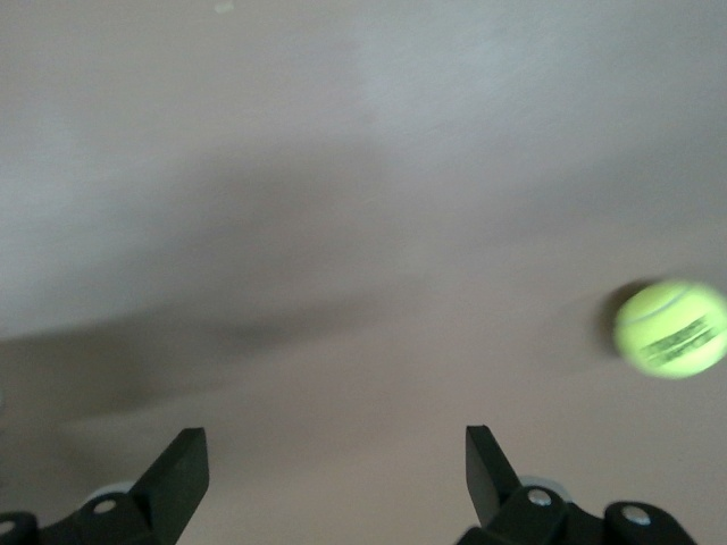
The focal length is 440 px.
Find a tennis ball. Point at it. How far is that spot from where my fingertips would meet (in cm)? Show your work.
Where the fingertips would meet: pixel (337, 434), depth: about 16.4 cm
Tennis ball: pixel (670, 329), depth: about 30.6 cm
Forward = object depth - fingertip depth = 30.6 - 16.4 = 14.2 cm
Right of the fingertips: about 22.5 cm
Down from the fingertips: about -2.1 cm
Total distance = sqrt(forward^2 + right^2 + down^2) = sqrt(14.2^2 + 22.5^2 + (-2.1)^2) = 26.7 cm
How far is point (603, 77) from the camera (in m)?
0.30
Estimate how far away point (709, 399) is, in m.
0.39
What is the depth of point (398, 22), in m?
0.28
